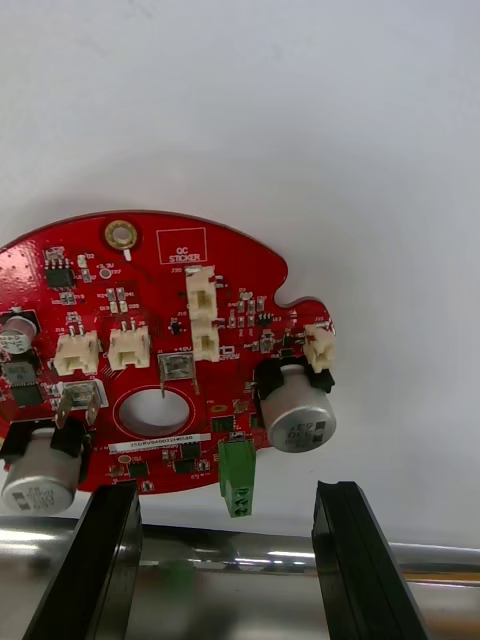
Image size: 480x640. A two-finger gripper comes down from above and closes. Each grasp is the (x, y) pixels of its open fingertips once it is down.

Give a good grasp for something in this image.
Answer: [[230, 362], [345, 414]]

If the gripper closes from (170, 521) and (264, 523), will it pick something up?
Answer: No

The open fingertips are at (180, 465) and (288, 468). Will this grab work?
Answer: Yes

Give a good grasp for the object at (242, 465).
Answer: [[183, 468], [289, 467]]

